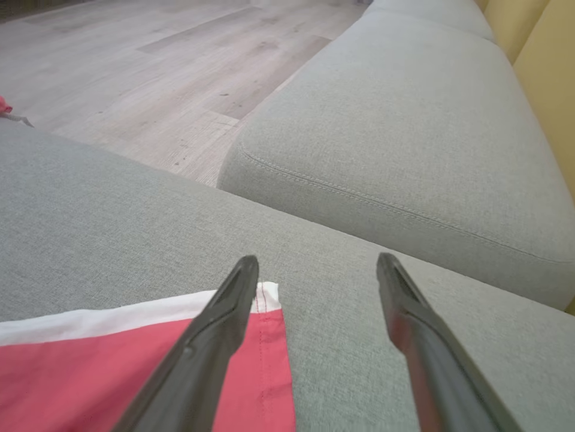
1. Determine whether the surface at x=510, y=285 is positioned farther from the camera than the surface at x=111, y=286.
yes
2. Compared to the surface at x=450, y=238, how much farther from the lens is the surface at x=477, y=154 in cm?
7.1 centimetres
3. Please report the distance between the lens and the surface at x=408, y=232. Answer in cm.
37.9 centimetres
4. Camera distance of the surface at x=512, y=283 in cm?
35.9 centimetres
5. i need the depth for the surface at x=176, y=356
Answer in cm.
6.5 centimetres
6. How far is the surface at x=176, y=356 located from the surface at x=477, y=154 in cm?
50.3 centimetres
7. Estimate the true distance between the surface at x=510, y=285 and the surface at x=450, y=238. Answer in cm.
10.7 centimetres
